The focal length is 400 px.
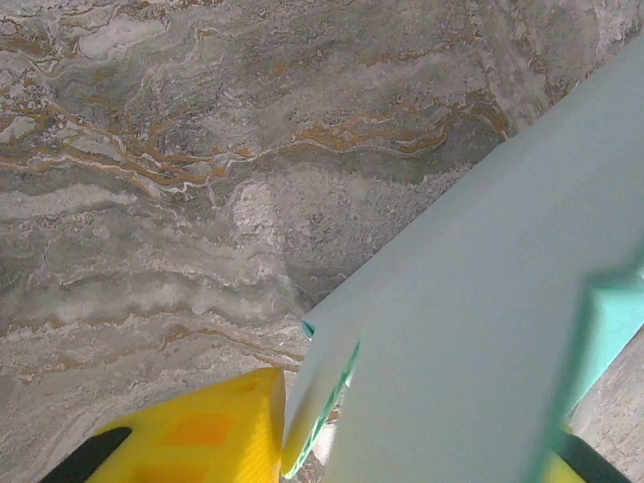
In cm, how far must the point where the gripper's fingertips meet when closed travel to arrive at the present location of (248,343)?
10.5

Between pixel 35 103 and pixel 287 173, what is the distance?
0.385ft

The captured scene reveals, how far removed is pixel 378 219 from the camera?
0.685 feet

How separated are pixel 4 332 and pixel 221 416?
0.153 m

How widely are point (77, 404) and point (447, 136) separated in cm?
22.6

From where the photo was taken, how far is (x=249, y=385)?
8.0 cm

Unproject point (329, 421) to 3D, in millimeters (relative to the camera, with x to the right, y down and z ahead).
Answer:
(1, 89, 195)

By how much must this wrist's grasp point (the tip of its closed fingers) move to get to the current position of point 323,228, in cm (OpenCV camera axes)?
(-0.3, -4.2, 10.9)

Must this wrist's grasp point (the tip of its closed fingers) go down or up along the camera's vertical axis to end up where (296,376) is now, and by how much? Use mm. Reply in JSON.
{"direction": "down", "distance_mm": 30}

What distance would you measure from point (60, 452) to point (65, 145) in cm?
13.5

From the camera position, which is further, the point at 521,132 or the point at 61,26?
the point at 521,132

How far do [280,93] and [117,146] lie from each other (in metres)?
0.083

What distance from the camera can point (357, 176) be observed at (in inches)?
8.20

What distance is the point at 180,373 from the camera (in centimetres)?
18.2

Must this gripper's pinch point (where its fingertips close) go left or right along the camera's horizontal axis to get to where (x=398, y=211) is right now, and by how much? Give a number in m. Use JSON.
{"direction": "right", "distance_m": 0.037}

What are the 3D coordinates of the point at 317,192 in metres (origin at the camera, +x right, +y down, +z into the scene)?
(-0.005, -0.025, 0.203)

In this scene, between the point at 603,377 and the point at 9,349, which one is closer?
the point at 9,349

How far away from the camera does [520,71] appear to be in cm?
23.6

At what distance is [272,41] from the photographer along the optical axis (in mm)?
203

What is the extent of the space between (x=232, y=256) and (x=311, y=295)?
4.3cm

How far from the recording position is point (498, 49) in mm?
234

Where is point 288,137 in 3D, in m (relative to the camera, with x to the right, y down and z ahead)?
(-0.020, -0.053, 0.201)

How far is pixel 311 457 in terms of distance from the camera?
192mm

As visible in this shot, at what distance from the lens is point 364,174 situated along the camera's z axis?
0.209 m

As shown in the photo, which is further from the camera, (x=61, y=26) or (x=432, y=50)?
(x=432, y=50)
